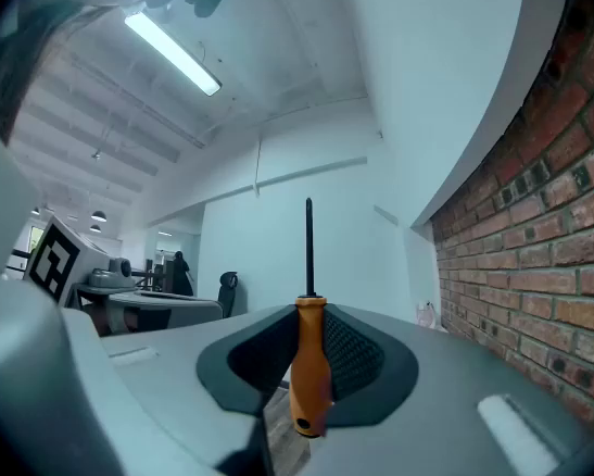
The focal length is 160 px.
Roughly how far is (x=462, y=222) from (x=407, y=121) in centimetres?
53.7

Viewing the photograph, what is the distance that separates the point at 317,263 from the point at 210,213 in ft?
5.810

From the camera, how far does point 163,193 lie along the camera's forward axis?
3206 millimetres

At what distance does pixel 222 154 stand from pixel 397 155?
2511mm

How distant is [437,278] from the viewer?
0.833 meters

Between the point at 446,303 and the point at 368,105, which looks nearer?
the point at 446,303

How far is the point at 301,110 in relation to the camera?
1798mm

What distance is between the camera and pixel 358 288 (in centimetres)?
120.3

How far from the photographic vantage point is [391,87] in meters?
0.610

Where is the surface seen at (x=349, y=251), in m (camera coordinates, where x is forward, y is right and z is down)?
(1.292, 0.424, 0.115)

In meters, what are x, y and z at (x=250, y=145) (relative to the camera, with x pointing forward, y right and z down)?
(2.074, -0.681, -1.296)

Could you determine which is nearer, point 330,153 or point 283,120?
point 330,153

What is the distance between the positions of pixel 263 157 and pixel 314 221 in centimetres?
111.9

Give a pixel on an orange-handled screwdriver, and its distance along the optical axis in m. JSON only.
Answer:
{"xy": [311, 367], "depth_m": 0.099}

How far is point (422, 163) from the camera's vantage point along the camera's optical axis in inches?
20.92

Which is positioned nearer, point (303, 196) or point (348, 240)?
point (348, 240)

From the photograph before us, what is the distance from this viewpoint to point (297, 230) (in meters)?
1.548

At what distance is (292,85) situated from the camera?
5.076 feet
